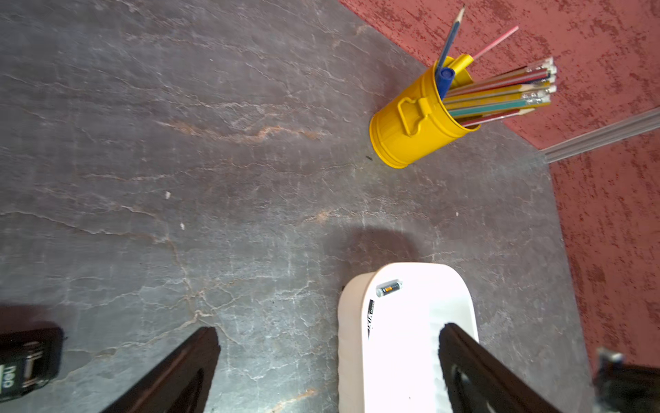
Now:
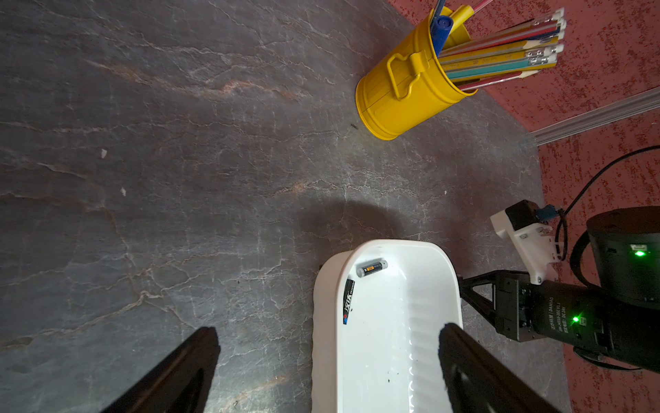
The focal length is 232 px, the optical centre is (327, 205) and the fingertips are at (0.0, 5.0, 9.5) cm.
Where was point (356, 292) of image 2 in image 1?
[376, 311]
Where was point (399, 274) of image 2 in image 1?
[417, 294]
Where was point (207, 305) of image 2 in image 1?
[247, 323]
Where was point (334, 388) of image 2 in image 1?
[361, 399]
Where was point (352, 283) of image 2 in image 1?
[372, 303]
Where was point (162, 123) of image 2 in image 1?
[211, 167]
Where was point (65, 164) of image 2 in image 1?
[140, 206]
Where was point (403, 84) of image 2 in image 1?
[413, 123]
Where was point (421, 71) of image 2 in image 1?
[428, 113]
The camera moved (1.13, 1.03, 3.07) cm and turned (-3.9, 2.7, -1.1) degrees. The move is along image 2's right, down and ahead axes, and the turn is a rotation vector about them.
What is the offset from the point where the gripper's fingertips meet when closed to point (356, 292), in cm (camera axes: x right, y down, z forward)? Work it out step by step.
Match in image 1: (376, 311)
Lens distortion: small
Without the rotation = (376, 311) rotated by (3.9, -2.7, 1.1) degrees = (362, 292)
Shift in x = 362 - 356 = 6 px, too small to triangulate
Estimated depth ≈ 26.1 cm
Right of the camera ≈ 3.3 cm
Down from the camera ≈ 9.2 cm
From the fingertips = (right, down, depth) - fingertips = (3.3, 9.2, 26.1) - (0.0, 5.0, 9.5) = (3.3, 4.2, 16.6) cm
Would closing now pinch that exact spot? no
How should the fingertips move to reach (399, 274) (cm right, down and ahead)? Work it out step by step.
Match in image 1: (417, 294)
Lens distortion: small
Without the rotation = (417, 294) rotated by (3.9, -2.7, 1.1) degrees = (401, 277)
Shift in y = 277 - 274 = 3 px, too small to triangulate
Estimated depth ≈ 30.0 cm
Right of the camera ≈ 9.4 cm
Down from the camera ≈ 8.4 cm
From the fingertips = (right, down, depth) - fingertips = (9.4, 8.4, 30.0) - (0.0, 5.0, 9.5) = (9.4, 3.4, 20.5) cm
Would closing now pinch that exact spot? no
